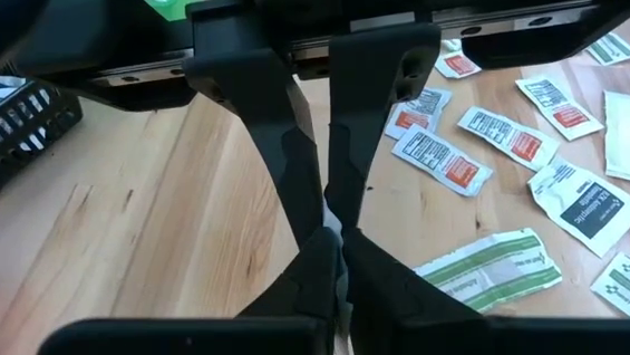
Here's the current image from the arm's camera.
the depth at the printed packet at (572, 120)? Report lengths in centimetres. 26.5 centimetres
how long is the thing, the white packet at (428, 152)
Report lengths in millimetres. 61 millimetres
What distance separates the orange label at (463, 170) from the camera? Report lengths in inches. 9.4 inches
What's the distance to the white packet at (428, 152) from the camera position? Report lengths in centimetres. 24.6 centimetres
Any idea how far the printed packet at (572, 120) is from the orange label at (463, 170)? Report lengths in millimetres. 105 millimetres
